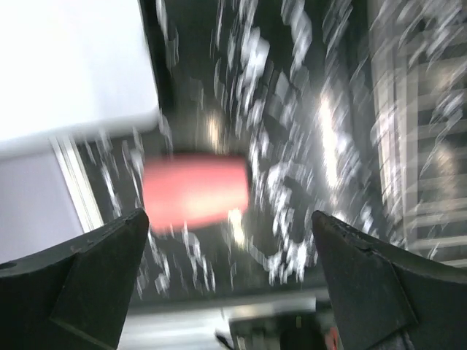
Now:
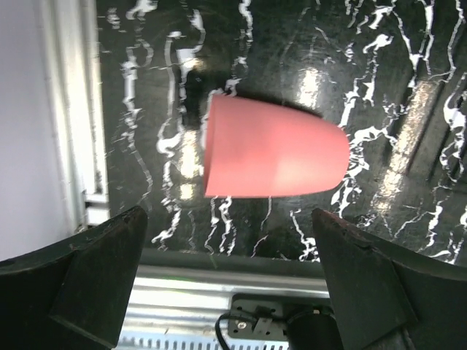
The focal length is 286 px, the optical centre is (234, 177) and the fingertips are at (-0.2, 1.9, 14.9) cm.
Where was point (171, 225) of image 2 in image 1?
[164, 271]
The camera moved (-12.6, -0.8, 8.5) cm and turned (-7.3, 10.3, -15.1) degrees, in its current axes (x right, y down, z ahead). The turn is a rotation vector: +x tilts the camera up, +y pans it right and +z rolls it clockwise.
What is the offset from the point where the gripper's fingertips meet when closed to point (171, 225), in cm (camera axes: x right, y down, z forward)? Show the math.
Same point in image 1: (164, 271)
Lens distortion: small
With the camera's turn undone = (164, 271) rotated by (7.3, -10.3, 15.1) degrees = (91, 208)
Disparity in x = 91 − 171 = -80 px
Pixels from centre = 91 − 234 = -143 px
Depth = (focal length × move right − pixels from centre × move ahead) / disparity = (286 × (-12.6) − (-143) × 8.5) / (-80) = (-3603.6 − (-1215.5)) / (-80) = -2388.1 / (-80) = 29.9 cm
Right of the camera = (x − centre x) × depth / focal length = (171 − 234) × 29.9 / 286 = -6.6 cm
Down from the camera = (y − centre y) × depth / focal length = (225 − 177) × 29.9 / 286 = 5.0 cm
Offset = (right, down, depth) − fingertips = (-6.6, 5.0, 29.9) − (-0.2, 1.9, 14.9) = (-6.4, 3.1, 15.0) cm
Between the fingers? no
